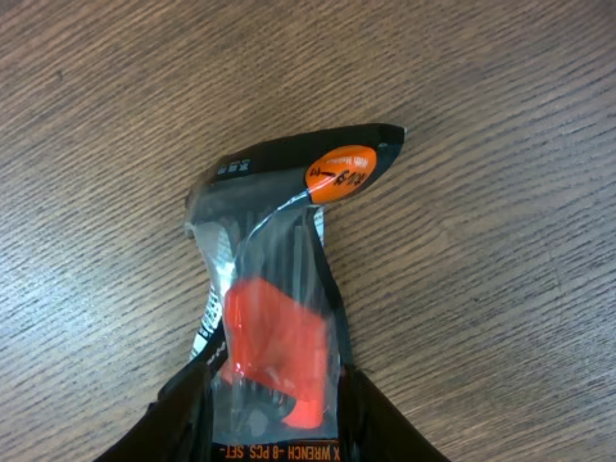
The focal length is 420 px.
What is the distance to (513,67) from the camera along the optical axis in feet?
0.464

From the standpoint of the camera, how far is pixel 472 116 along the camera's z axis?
14.2 cm

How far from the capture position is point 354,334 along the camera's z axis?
5.76 inches

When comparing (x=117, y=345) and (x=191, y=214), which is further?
(x=117, y=345)

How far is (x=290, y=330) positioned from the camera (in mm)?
104

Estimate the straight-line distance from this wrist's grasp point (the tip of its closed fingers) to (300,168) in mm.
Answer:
52

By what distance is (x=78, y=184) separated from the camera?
0.468ft

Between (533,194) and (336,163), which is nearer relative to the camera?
(336,163)

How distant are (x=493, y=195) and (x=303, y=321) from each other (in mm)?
82

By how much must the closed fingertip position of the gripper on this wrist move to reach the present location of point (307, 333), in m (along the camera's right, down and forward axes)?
(0.008, -0.009, 0.010)

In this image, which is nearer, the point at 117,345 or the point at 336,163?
the point at 336,163

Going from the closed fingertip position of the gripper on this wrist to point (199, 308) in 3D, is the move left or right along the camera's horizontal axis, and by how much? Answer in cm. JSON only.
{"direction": "left", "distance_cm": 3.1}

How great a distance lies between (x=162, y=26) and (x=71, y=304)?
0.343 feet

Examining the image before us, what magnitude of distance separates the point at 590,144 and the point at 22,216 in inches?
7.80

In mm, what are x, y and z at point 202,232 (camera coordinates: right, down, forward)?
(-28, 1, 107)

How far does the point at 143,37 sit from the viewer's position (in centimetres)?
14.0

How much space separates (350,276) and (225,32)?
0.094 meters

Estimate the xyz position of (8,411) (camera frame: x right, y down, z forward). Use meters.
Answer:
(-0.113, 0.068, 0.148)

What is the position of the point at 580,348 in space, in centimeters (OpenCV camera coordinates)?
(9.2, 4.0, 14.7)

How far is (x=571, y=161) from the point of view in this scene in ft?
0.470

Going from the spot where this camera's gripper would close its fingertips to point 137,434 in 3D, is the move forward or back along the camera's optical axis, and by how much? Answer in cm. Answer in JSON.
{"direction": "back", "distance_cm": 3.4}

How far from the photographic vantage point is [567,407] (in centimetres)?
14.8

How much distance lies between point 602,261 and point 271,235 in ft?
0.375

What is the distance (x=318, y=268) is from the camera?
110 mm

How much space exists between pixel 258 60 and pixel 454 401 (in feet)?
0.444
